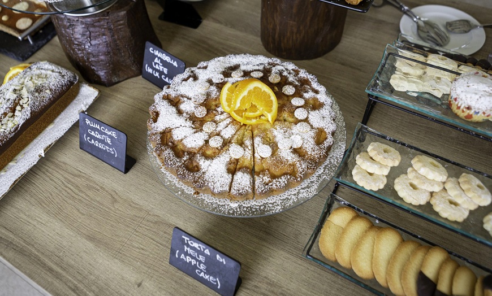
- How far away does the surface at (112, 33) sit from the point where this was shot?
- Approximately 93.7 cm
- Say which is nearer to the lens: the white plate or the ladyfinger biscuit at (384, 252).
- The ladyfinger biscuit
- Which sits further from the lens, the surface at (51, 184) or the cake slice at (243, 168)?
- The surface at (51, 184)
